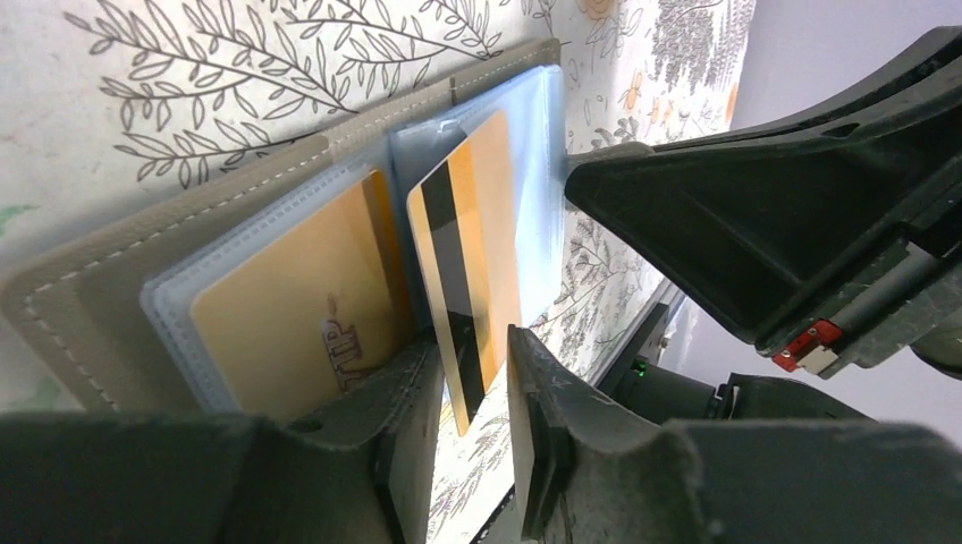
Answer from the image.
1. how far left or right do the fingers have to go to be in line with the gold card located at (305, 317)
3.3 cm left
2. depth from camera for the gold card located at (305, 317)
around 9.8 cm
